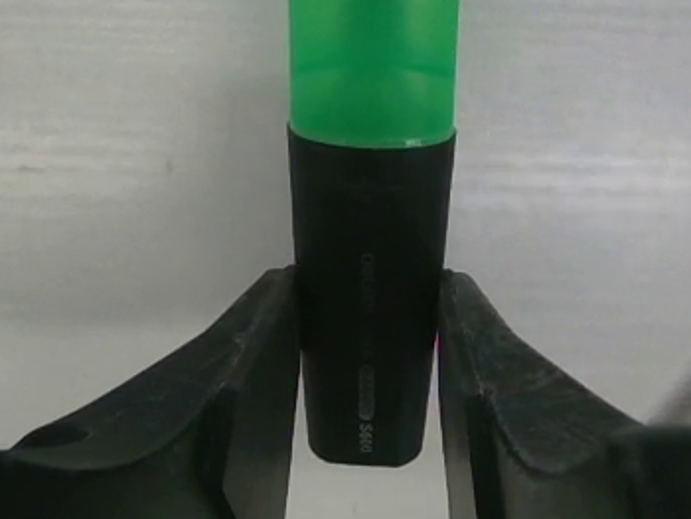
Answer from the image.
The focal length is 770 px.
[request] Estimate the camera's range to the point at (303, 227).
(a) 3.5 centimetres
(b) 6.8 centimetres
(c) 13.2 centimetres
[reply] c
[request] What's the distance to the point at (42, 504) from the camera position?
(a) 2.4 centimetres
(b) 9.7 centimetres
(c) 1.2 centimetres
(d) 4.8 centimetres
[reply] d
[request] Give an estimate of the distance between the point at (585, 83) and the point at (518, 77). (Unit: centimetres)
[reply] 1.4 centimetres
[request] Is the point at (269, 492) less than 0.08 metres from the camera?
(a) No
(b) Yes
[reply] a
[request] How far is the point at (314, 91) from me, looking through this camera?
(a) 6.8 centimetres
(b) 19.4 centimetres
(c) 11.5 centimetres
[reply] c
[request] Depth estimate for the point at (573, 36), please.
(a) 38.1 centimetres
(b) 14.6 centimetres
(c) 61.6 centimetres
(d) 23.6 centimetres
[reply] b
